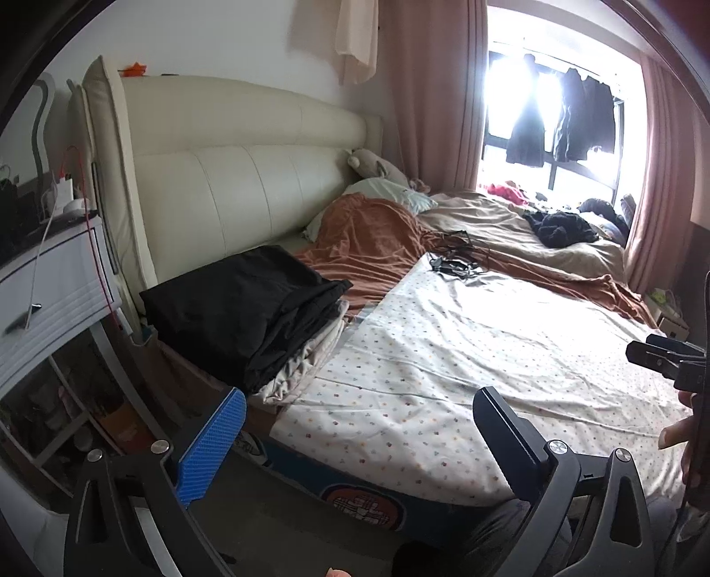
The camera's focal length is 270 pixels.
the crumpled dark garment near [560, 229]–the tan duvet near [488, 222] distance:
41.2 cm.
proximity winner the cream padded headboard near [230, 177] vs the crumpled dark garment near [560, 229]:
The cream padded headboard.
nearer to lens (the tan duvet near [488, 222] / the rust-coloured blanket near [372, 244]):
The rust-coloured blanket.
point [571, 314] camera depth:
70.6 cm.
point [443, 260] camera range:
96.5 cm.
camera distance difference point [172, 168] vs point [180, 320]:
17.0 cm.
camera depth of point [311, 531]:
51.5 cm.
point [149, 176] range from camera:
45.9 cm.
